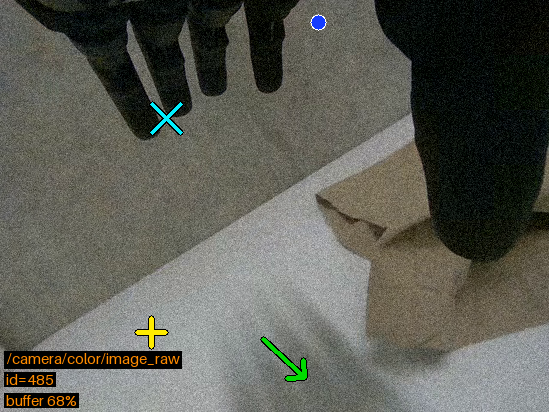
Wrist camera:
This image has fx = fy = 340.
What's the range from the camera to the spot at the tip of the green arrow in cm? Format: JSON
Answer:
{"answer_cm": 34.0}
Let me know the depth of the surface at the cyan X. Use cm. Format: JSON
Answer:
{"answer_cm": 59.7}
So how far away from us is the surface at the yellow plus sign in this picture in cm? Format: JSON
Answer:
{"answer_cm": 47.2}
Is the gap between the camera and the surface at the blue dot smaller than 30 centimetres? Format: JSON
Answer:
{"answer": false}
